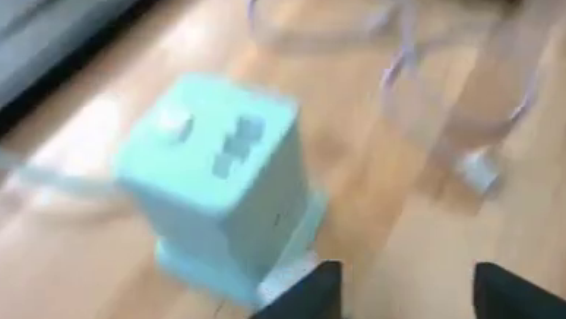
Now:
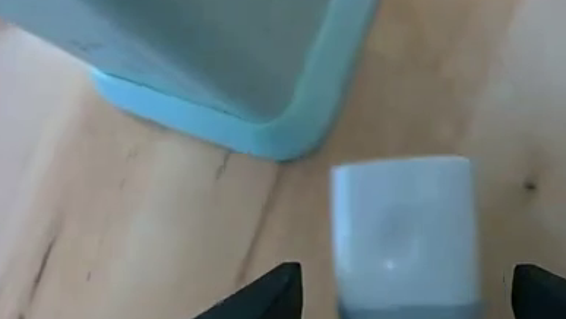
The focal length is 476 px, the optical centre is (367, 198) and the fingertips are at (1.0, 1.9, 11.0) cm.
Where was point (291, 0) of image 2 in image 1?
[279, 229]
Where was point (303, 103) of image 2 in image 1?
[274, 276]
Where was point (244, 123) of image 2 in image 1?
[243, 283]
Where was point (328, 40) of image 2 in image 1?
[291, 247]
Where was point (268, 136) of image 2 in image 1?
[253, 291]
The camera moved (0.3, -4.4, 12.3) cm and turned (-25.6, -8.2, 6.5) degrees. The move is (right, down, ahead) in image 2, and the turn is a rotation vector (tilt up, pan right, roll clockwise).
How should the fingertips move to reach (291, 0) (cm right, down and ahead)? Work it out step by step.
In image 1: (279, 229)
Lens distortion: small
Corrected for the turn = (279, 229) rotated by (25.6, 8.2, -6.5) degrees = (337, 15)
Parallax in x = 337 − 291 = 46 px
Pixels from centre = 337 − 367 = -30 px
Depth = (focal length × move right − pixels from centre × move ahead) / parallax = (476 × 0.3 − (-30) × 12.3) / 46 = (142.8 − (-369)) / 46 = 511.8 / 46 = 11.1 cm
Right of the camera = (x − centre x) × depth / focal length = (291 − 367) × 11.1 / 476 = -1.8 cm
Down from the camera = (y − centre y) × depth / focal length = (0 − 198) × 11.1 / 476 = -4.6 cm
Offset = (right, down, depth) − fingertips = (-1.8, -4.6, 11.1) − (1.0, 1.9, 11.0) = (-2.8, -6.5, 0.1) cm
Between the fingers? no
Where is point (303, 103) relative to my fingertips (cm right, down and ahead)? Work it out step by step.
In image 1: (274, 276)
Lens distortion: small
Corrected for the turn = (274, 276) rotated by (25.6, 8.2, -6.5) degrees = (340, 66)
Parallax in x = 340 − 303 = 37 px
Pixels from centre = 340 − 367 = -27 px
Depth = (focal length × move right − pixels from centre × move ahead) / parallax = (476 × 0.3 − (-27) × 12.3) / 37 = (142.8 − (-332.1)) / 37 = 474.9 / 37 = 12.8 cm
Right of the camera = (x − centre x) × depth / focal length = (303 − 367) × 12.8 / 476 = -1.7 cm
Down from the camera = (y − centre y) × depth / focal length = (103 − 198) × 12.8 / 476 = -2.6 cm
Offset = (right, down, depth) − fingertips = (-1.7, -2.6, 12.8) − (1.0, 1.9, 11.0) = (-2.7, -4.5, 1.8) cm
Between the fingers? no
